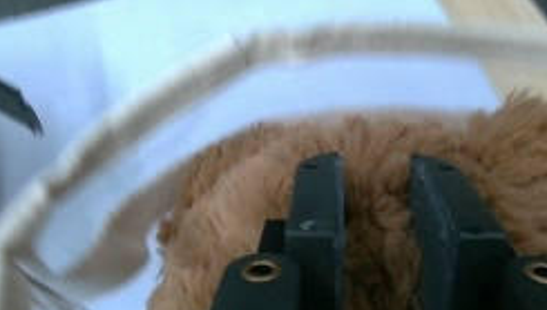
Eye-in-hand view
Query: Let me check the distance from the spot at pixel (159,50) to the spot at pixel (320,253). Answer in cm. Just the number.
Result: 35.1
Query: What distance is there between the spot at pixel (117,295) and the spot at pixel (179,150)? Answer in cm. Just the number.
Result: 10.4
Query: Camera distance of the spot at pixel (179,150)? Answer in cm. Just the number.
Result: 35.3
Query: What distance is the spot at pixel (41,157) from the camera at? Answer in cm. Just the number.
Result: 36.0
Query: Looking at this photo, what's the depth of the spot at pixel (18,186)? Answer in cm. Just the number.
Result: 35.1
